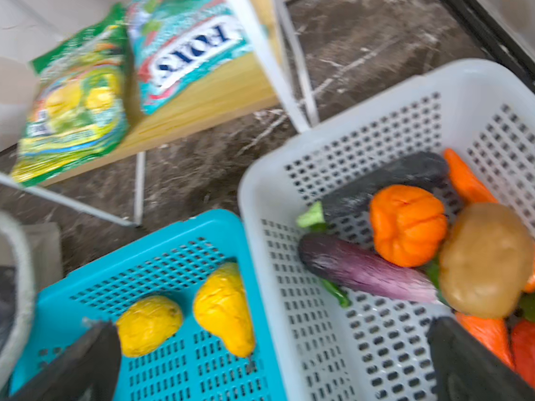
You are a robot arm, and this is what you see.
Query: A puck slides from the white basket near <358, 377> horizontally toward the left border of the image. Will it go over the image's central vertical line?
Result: yes
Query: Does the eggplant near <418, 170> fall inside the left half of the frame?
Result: no
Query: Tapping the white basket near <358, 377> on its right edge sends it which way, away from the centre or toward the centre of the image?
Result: toward the centre
